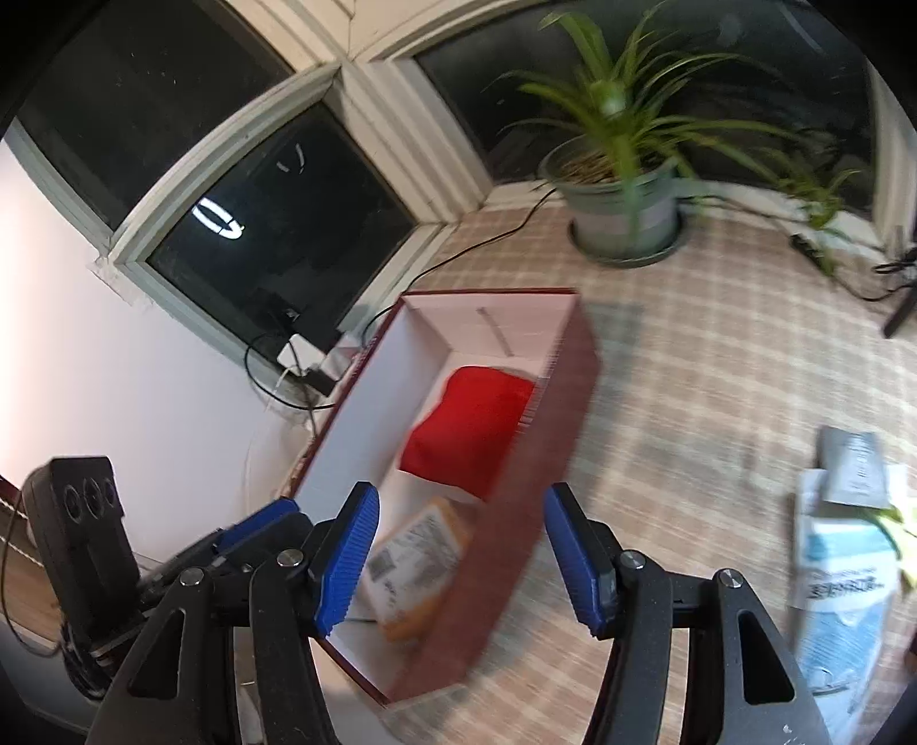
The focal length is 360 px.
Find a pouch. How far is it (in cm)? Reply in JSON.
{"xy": [472, 439], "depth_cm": 28.5}
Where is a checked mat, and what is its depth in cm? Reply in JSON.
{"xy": [687, 412], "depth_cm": 24.6}
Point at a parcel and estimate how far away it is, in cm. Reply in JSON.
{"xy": [418, 567], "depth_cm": 24.5}
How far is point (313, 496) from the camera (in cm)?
29.9
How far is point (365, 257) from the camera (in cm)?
53.4
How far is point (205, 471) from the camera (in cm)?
35.8
